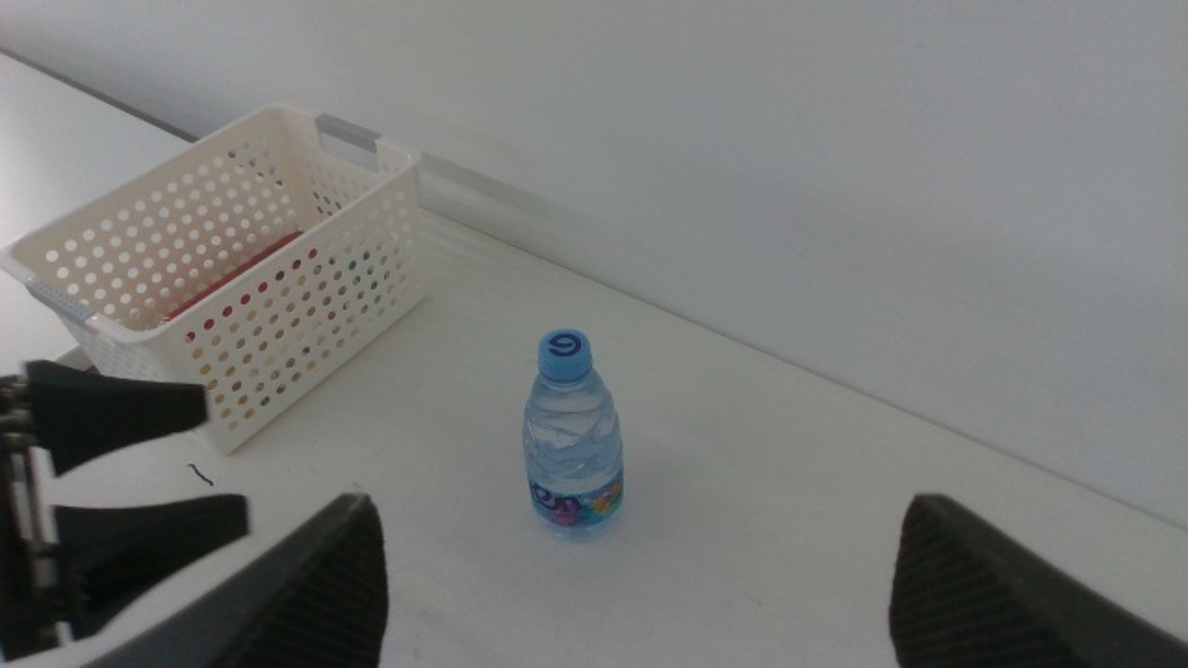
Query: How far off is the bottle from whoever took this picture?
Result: Around 19.9 inches.
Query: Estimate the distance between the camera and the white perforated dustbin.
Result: Estimated at 23.9 inches.
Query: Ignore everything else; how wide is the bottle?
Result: roughly 2.3 inches
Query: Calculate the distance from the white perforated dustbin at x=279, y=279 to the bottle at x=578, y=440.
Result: Looks like 10.3 inches.
